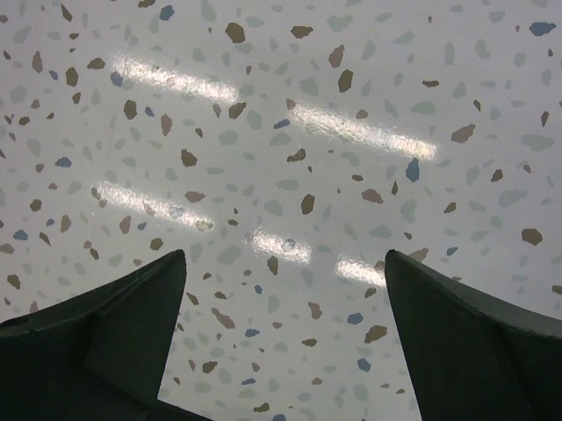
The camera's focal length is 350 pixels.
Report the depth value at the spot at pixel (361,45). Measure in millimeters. ~309 mm
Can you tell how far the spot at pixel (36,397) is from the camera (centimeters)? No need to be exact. ~6 cm
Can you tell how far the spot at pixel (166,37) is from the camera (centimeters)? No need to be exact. ~33 cm
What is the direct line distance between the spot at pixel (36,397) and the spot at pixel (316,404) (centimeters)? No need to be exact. ~36 cm
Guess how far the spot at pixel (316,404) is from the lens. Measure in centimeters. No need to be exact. ~37 cm
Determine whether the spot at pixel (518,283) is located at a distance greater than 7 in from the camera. Yep
